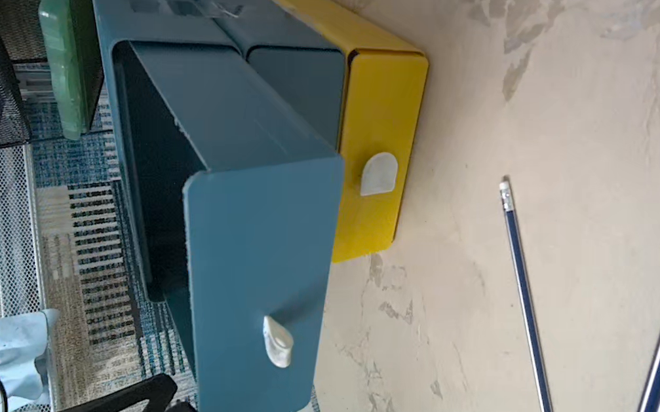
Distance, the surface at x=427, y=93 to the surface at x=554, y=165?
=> approx. 13.7 cm
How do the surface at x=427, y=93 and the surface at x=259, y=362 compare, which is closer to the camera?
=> the surface at x=259, y=362
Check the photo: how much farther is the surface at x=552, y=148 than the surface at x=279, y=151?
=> approx. 5.9 cm
